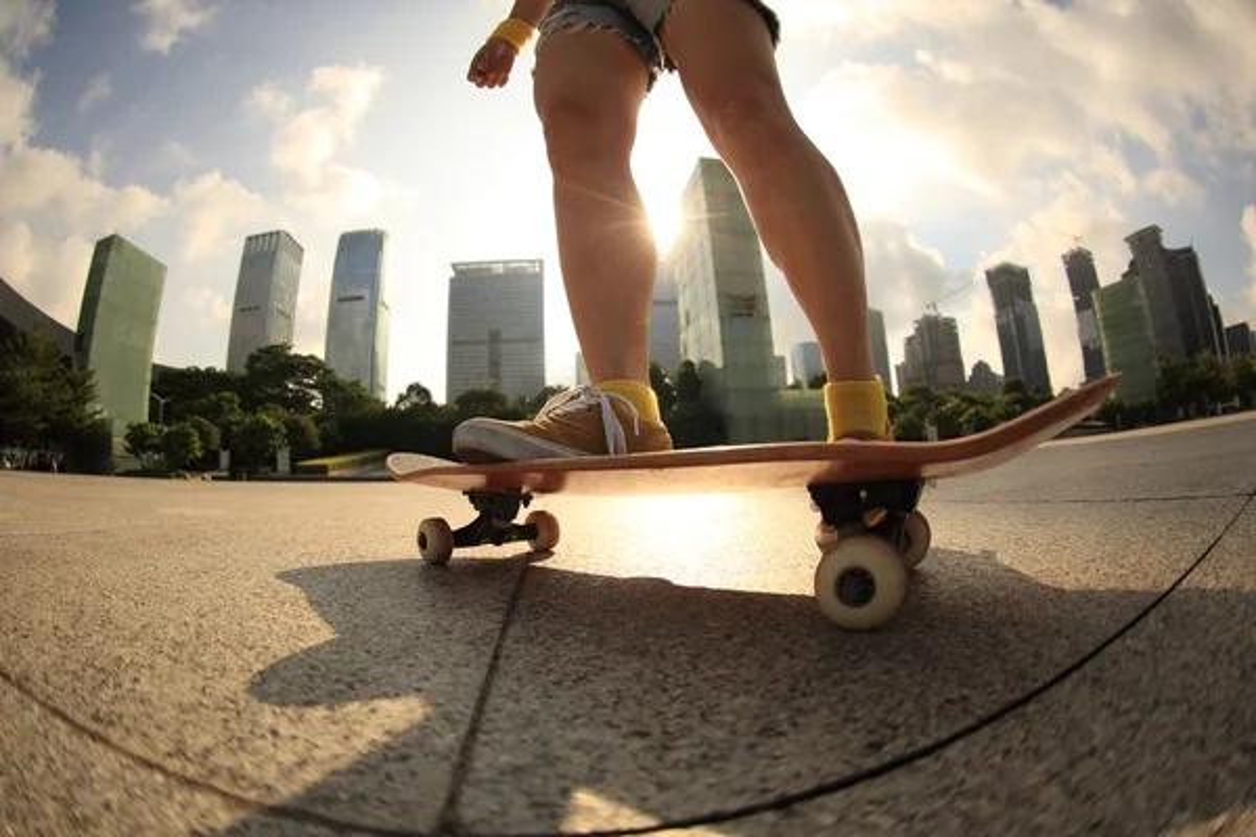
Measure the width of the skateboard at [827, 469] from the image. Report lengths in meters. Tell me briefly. In reality, the skateboard at [827, 469] is 0.165 meters wide.
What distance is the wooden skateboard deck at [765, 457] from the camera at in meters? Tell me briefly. The wooden skateboard deck at [765, 457] has a depth from the camera of 0.554 meters.
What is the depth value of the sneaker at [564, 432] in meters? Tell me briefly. The sneaker at [564, 432] appears at a camera distance of 0.777 meters.
